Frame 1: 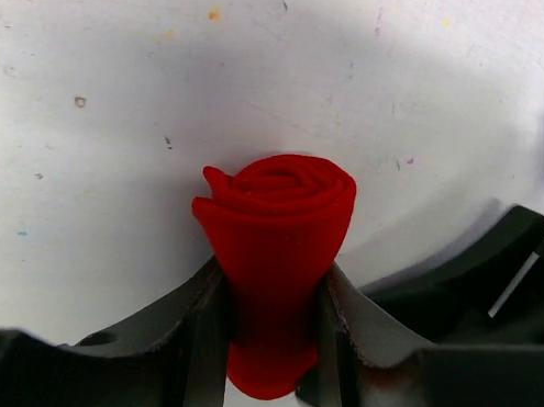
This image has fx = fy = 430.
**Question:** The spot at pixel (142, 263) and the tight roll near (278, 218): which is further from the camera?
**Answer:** The spot at pixel (142, 263), it's more distant.

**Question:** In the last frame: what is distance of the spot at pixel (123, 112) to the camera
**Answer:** Around 12.1 centimetres.

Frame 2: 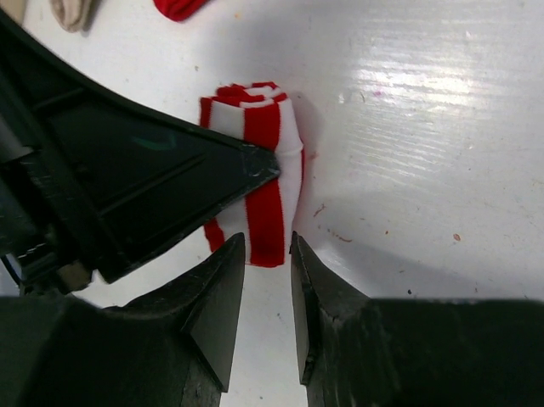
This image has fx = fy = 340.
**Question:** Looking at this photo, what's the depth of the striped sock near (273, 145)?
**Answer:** Close to 14.7 centimetres.

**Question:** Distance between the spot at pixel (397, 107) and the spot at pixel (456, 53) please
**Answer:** They're about 2.8 centimetres apart.

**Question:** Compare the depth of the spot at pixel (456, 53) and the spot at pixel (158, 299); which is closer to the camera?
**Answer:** That would be the spot at pixel (158, 299).

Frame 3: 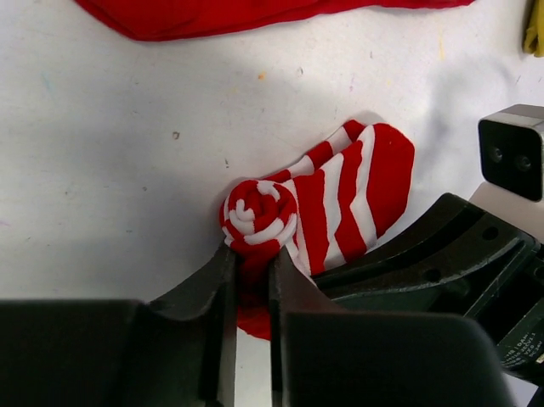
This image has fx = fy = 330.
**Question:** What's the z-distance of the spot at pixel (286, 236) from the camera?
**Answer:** 13.2 centimetres.

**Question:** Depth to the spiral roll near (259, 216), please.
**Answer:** Roughly 13.2 centimetres.

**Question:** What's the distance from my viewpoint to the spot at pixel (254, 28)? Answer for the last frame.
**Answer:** Around 12.1 centimetres.

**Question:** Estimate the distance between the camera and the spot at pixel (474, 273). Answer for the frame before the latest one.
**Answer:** It's roughly 12.7 centimetres from the lens.

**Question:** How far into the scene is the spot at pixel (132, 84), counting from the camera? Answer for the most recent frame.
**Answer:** It's 10.8 centimetres away.

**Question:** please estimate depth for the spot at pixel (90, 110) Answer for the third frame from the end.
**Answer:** It's roughly 11.7 centimetres from the lens.

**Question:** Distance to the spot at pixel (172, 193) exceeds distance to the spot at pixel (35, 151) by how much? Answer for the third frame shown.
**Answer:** 3.2 centimetres.

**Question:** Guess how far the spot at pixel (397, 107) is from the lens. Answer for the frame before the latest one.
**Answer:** The depth is 13.7 centimetres.

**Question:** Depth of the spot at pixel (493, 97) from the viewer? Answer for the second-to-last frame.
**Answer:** It's about 11.6 centimetres away.

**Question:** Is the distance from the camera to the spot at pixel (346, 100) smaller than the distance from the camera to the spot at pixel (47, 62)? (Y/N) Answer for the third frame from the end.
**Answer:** N

